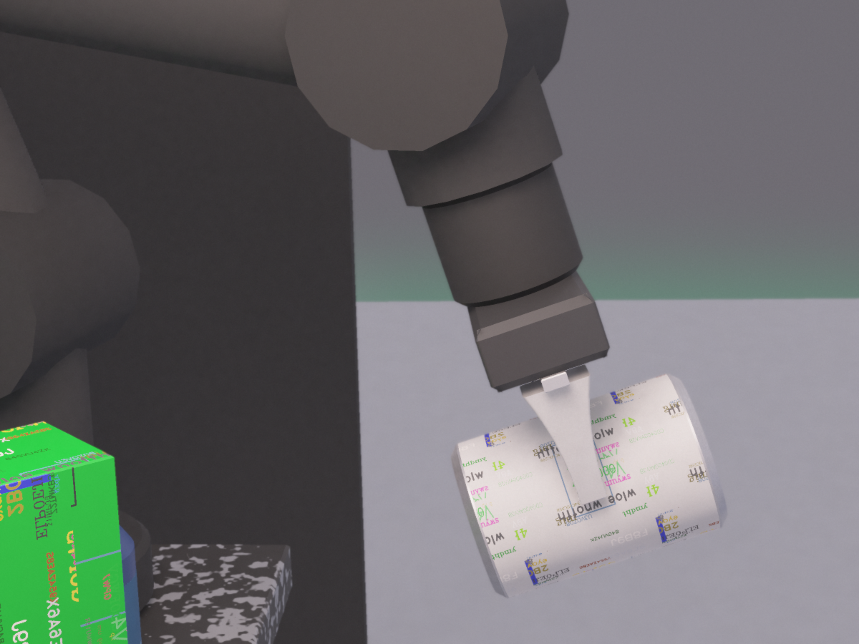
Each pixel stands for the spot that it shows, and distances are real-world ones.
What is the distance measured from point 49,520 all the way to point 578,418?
0.22 m

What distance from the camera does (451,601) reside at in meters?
3.13

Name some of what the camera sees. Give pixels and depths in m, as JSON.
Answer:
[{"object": "can", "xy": [547, 510], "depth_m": 0.730}]

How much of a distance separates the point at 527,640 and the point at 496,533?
229.0 cm

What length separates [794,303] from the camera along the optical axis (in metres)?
5.22

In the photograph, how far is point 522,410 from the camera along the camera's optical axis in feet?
13.90

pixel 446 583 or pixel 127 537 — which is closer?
pixel 127 537

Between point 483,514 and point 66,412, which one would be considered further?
point 66,412

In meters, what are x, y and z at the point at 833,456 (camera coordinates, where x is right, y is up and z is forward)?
(0.931, -0.309, 3.858)

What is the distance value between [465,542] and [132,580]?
2.70 meters

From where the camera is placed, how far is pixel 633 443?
0.73 m

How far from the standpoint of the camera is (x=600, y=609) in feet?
10.12

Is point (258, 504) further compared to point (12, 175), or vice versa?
point (258, 504)

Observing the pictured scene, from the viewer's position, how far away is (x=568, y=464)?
0.71 meters

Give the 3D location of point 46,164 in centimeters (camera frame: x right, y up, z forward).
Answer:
(-27.5, 11.3, 120.1)

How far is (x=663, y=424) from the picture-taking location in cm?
73.2

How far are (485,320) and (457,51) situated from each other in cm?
11.3

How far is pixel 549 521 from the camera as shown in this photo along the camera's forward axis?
2.395 ft
